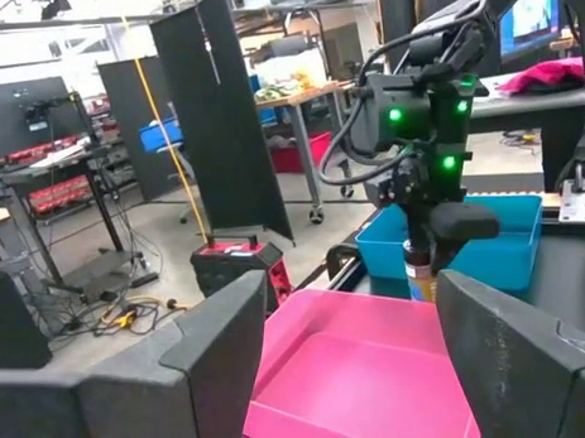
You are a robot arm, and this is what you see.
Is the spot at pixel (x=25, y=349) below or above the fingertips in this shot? Below.
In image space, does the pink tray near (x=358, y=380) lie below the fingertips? Yes.
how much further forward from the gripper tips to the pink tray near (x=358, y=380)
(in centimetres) About 26.8 centimetres.
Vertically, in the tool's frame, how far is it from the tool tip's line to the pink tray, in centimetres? Down 27.3 centimetres.
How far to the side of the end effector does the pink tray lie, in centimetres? Right 3.6 centimetres.
